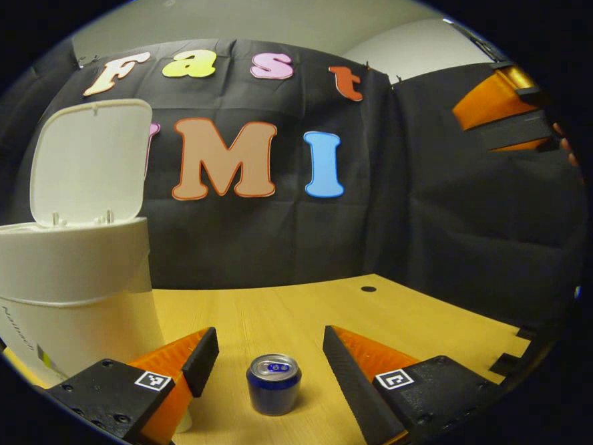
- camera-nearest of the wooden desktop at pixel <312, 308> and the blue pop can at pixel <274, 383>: the blue pop can
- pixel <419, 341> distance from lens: 33.4 centimeters
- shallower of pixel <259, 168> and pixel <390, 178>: pixel <259, 168>
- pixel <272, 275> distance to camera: 72.1 centimeters
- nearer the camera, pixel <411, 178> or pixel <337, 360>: pixel <337, 360>
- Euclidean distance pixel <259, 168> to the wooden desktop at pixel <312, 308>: 51.0 centimeters
